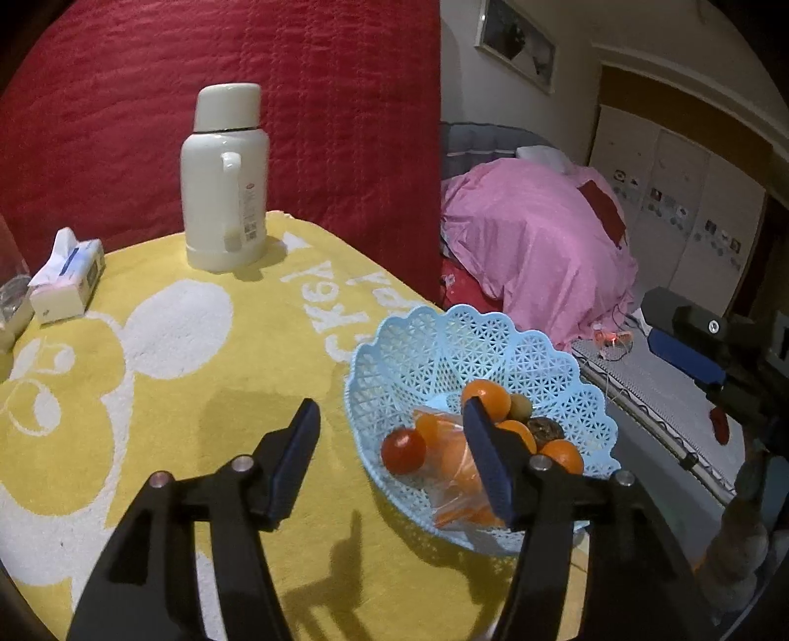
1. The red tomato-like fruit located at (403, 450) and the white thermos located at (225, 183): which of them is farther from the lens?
The white thermos.
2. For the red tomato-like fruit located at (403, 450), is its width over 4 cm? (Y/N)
N.
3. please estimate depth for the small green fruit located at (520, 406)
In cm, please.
23.9 cm.
